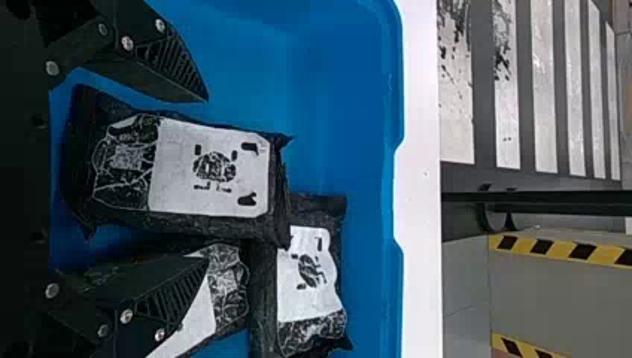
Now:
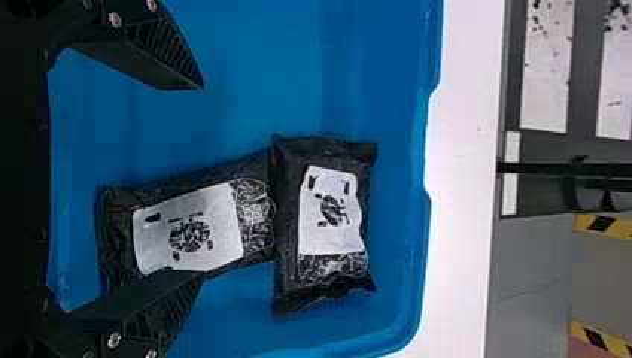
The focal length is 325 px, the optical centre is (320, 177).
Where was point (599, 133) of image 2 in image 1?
[499, 164]
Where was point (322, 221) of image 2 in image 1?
[301, 284]
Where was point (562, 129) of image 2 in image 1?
[471, 160]
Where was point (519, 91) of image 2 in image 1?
hidden
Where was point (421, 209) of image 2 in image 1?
[392, 260]
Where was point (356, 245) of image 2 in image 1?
[335, 304]
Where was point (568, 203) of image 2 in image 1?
[482, 226]
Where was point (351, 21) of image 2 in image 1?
[313, 77]
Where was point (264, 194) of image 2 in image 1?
[237, 259]
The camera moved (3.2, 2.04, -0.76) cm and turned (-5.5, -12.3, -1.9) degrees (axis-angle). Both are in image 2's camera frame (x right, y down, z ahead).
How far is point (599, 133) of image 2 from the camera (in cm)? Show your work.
Match in image 1: (499, 164)
Lens distortion: small
Corrected for the turn = (499, 164) rotated by (5.5, 12.3, 1.9) degrees = (607, 136)
Disparity in x = 607 - 599 = 8 px, too small to triangulate
Depth: about 192.8 cm
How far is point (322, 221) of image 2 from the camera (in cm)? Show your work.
Match in image 1: (301, 284)
Lens distortion: small
Corrected for the turn = (301, 284) rotated by (5.5, 12.3, 1.9) degrees = (368, 252)
Disparity in x = 368 - 322 = 46 px
Pixels from centre = 368 - 320 = 48 px
Depth = (focal length * move right - pixels from centre * move ahead) / disparity = (325 * 3.2 - 48 * (-0.76)) / 46 = (1040 - (-36.48)) / 46 = 1076.48 / 46 = 23.4 cm
